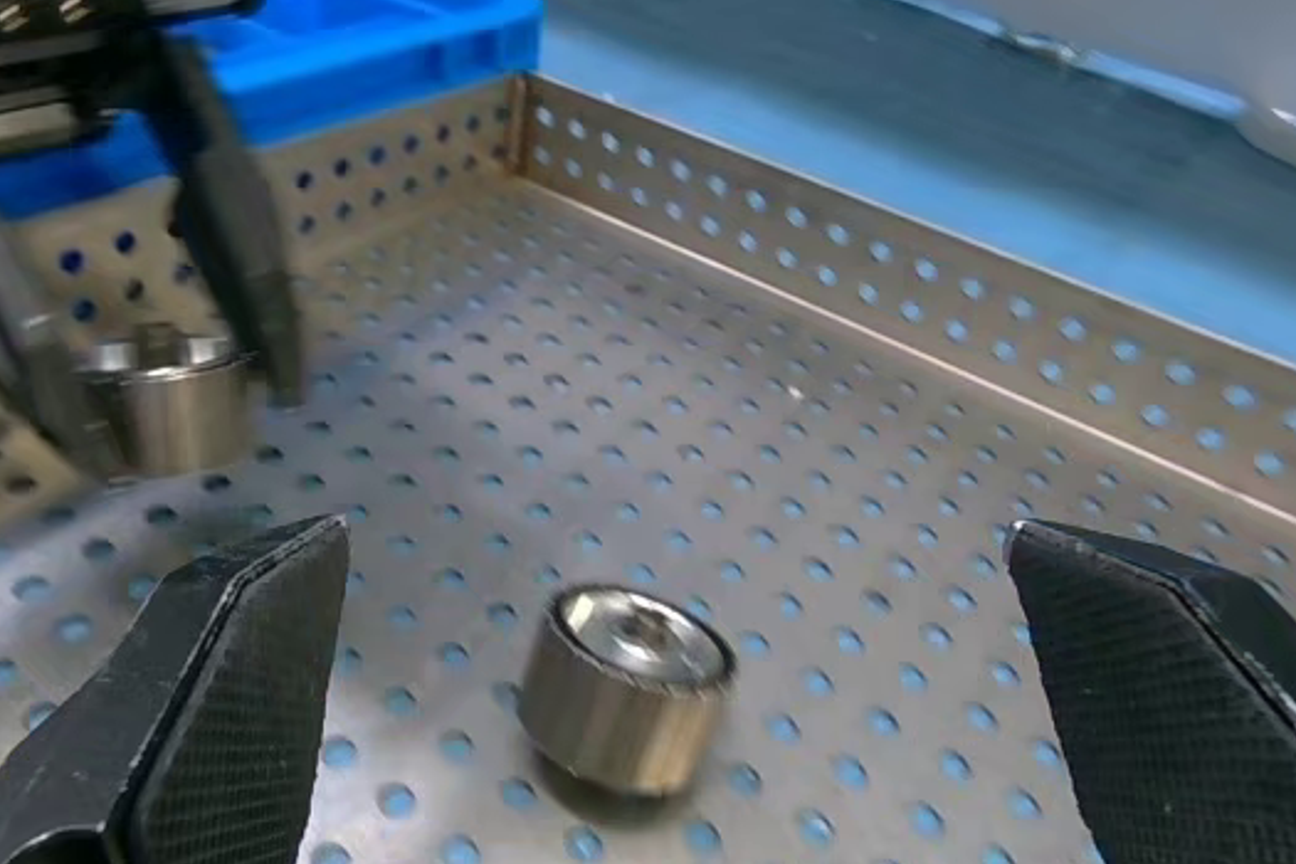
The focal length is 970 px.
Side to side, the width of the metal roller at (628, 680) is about 0.034 m.
